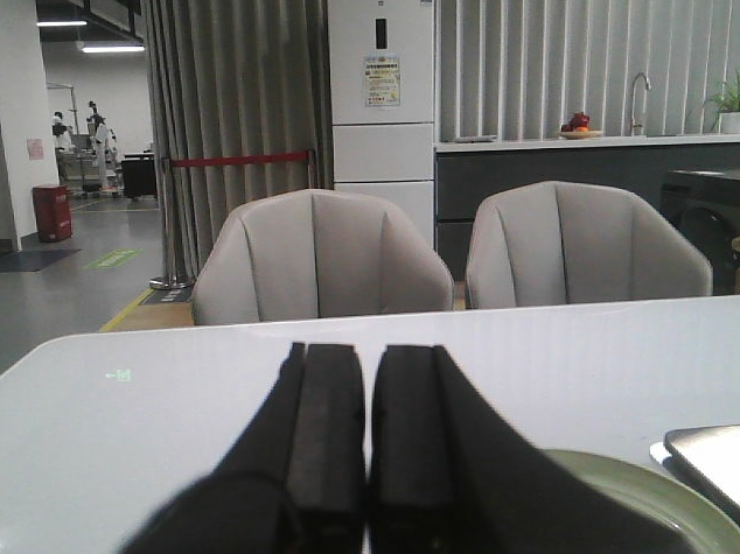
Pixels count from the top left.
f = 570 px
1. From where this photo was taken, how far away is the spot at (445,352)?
~10.8 cm
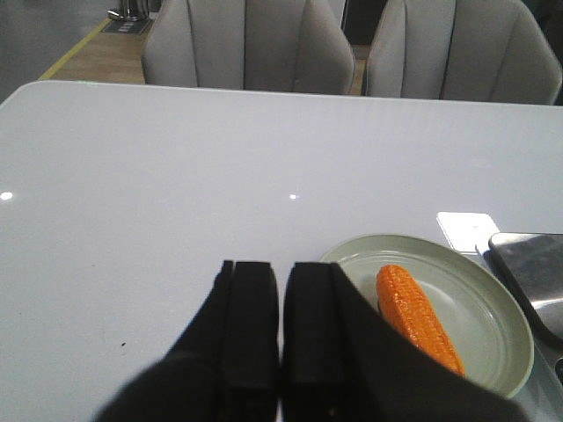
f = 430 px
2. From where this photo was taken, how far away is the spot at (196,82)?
~106.5 cm
